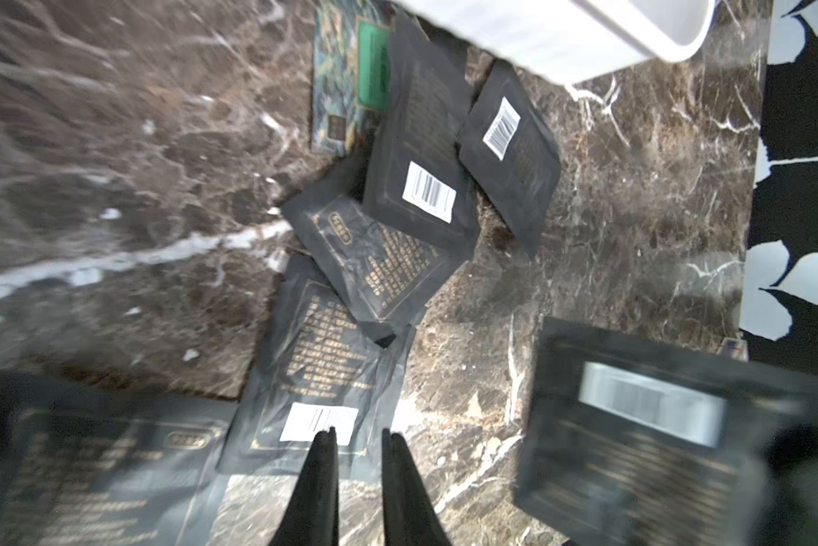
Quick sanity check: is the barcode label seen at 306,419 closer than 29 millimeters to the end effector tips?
no
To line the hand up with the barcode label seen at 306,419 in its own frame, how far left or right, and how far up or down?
28 millimeters to the left, then 32 millimeters down
